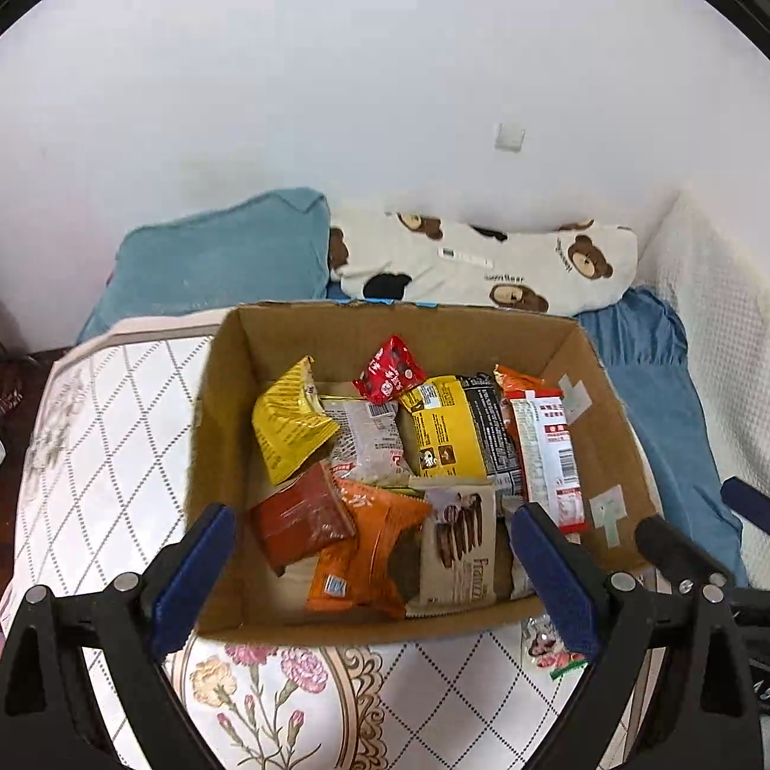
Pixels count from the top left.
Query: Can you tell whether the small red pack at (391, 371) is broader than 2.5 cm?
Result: yep
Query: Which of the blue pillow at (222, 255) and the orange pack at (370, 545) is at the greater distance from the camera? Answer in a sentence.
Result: The farther one is the blue pillow.
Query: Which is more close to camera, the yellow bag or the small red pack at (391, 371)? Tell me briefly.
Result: The yellow bag, I think.
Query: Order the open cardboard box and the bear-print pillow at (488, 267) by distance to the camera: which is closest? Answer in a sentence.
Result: The open cardboard box is the nearer one.
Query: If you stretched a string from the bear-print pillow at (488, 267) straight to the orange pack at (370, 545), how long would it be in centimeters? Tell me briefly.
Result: Somewhere around 92.7 cm.
